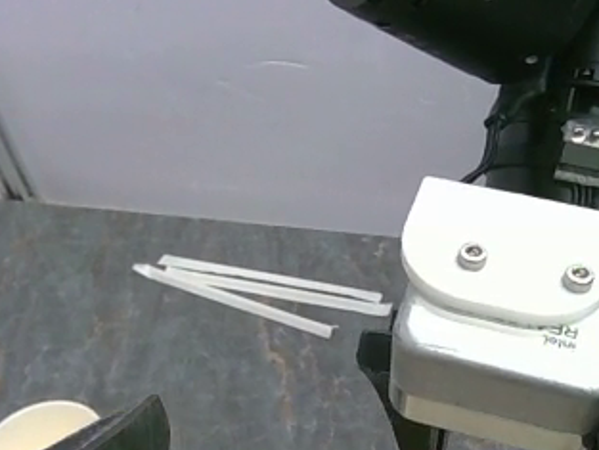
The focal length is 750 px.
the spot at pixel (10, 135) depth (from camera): 913 millimetres
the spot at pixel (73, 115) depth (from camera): 870 millimetres
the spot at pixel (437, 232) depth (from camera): 138 millimetres
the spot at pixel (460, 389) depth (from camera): 132 millimetres
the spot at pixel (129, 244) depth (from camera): 835 millimetres
